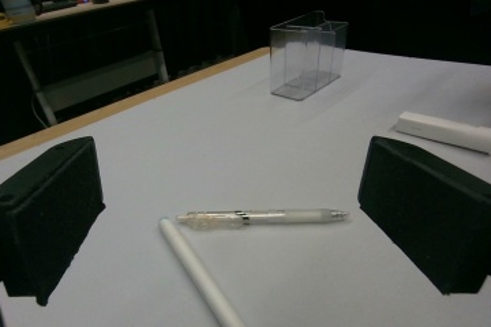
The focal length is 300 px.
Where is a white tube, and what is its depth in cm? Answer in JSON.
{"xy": [445, 130], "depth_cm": 31.4}
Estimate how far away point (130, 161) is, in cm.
37.4
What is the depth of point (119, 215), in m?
0.294
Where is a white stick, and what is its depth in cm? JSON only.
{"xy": [201, 277], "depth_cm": 21.5}
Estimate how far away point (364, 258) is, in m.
0.223
